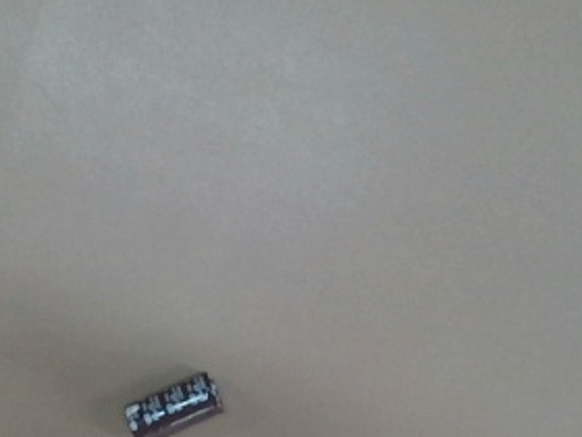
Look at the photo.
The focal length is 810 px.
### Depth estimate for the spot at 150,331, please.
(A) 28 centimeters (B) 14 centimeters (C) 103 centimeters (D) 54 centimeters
D

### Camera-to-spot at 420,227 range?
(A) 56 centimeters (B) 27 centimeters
A

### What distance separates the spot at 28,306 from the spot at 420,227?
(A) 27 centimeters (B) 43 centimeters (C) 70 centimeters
A

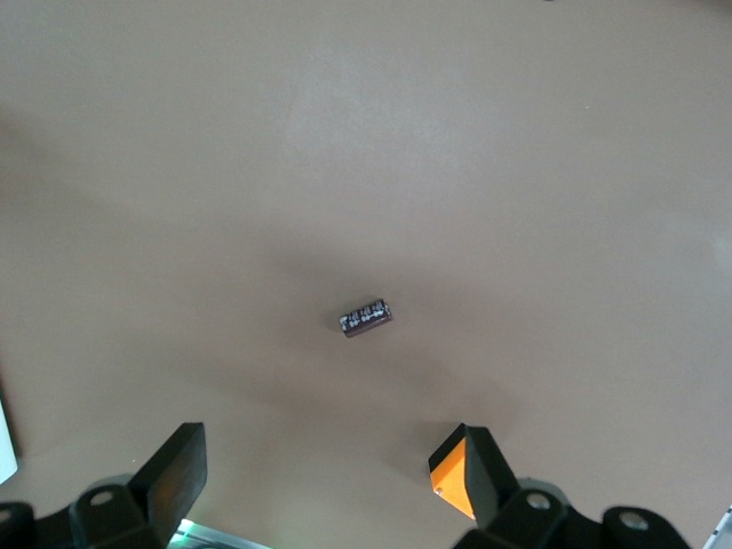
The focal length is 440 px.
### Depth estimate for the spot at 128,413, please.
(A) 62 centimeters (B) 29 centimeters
A

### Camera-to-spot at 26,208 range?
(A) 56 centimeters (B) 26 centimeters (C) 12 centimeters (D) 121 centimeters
A

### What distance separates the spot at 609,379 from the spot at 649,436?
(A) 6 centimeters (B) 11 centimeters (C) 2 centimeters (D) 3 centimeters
B

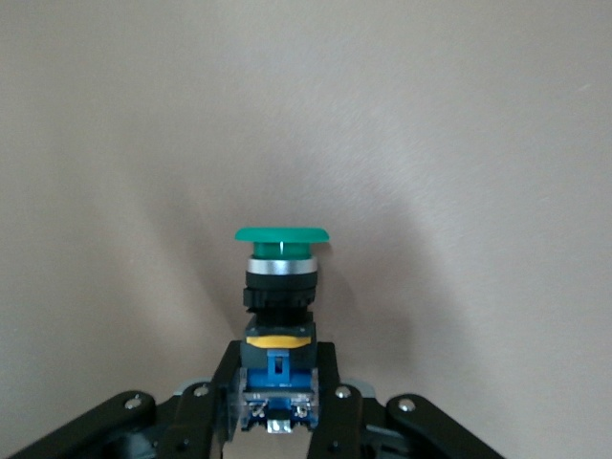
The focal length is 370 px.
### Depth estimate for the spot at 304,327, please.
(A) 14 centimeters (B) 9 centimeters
A

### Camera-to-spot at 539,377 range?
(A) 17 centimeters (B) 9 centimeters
A

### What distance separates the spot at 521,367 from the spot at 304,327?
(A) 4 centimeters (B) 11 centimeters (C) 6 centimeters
B

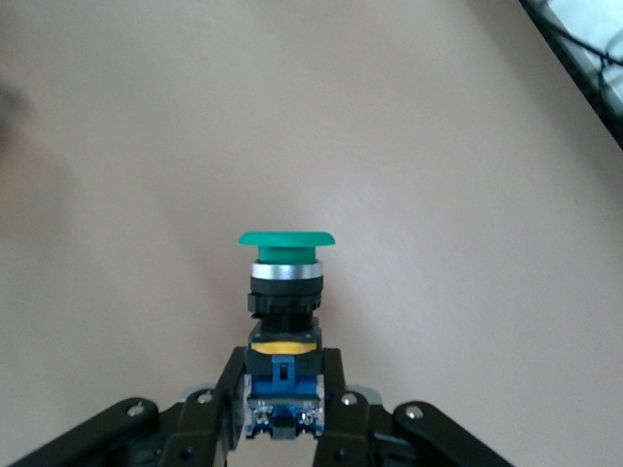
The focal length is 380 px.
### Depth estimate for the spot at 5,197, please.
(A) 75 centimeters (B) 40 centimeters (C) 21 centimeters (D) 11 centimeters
B

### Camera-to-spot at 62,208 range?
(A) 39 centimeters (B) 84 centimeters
A

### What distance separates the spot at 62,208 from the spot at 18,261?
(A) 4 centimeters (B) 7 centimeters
B

